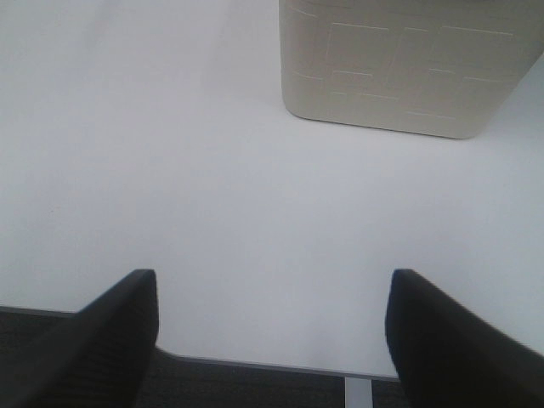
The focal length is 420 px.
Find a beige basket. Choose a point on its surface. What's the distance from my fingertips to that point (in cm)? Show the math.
Where the fingertips would meet: pixel (272, 299), depth ≈ 12.0 cm
Beige basket: pixel (399, 69), depth ≈ 34.6 cm
Ahead = object depth − fingertip depth = 34.6 − 12.0 = 22.6 cm
Right of the fingertips ≈ 10.3 cm
Down from the fingertips ≈ -12.8 cm
Distance = √(ahead² + right² + down²) = √(22.6² + 10.3² + (-12.8)²) = 27.9 cm
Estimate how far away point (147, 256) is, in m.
0.341
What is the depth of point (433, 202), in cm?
37.4
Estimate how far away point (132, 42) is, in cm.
49.0
